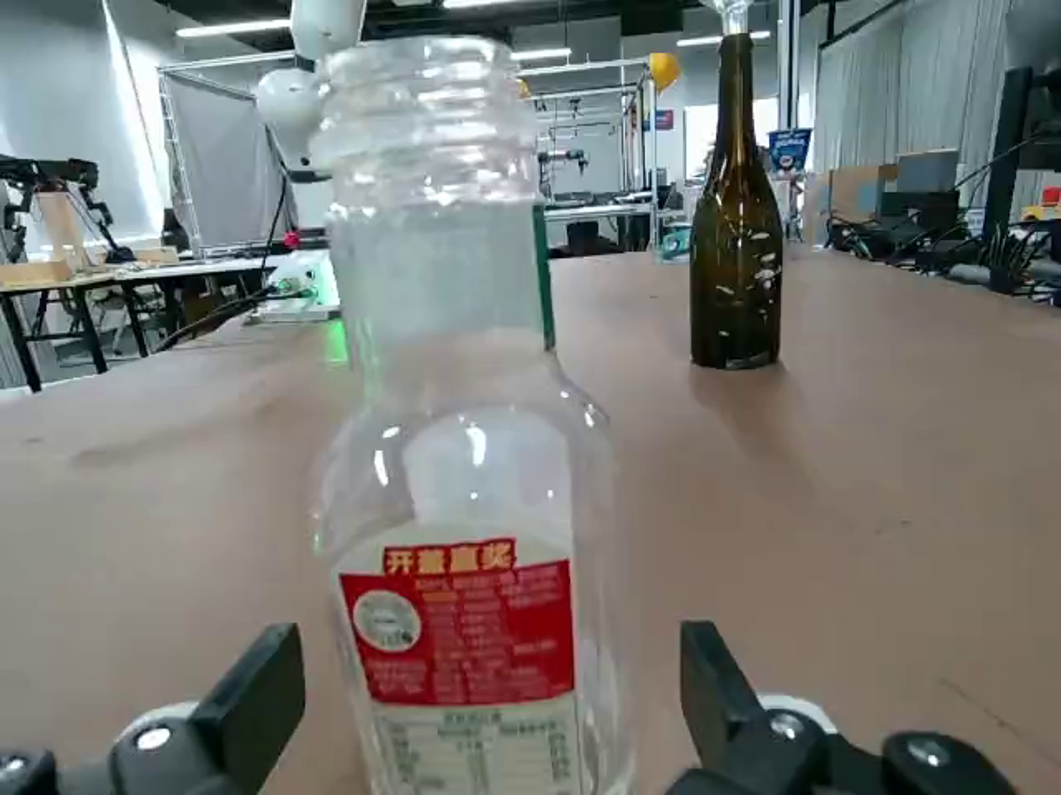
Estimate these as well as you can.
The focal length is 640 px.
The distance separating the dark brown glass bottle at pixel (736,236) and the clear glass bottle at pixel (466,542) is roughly 0.55 m.
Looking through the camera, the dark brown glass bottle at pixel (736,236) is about 0.59 m away.
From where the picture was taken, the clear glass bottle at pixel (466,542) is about 0.11 m away.
